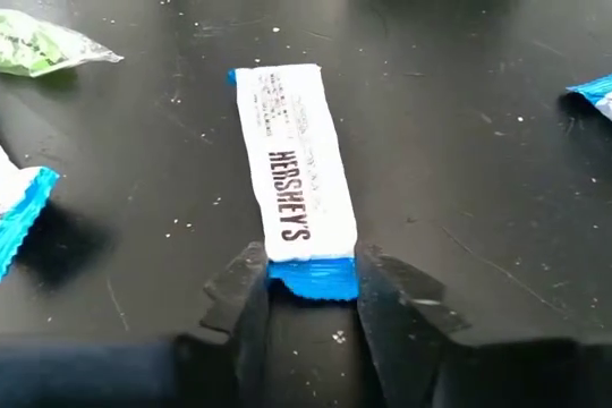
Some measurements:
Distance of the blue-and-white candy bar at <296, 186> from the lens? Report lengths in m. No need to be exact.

0.12

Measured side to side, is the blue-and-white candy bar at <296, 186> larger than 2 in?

no

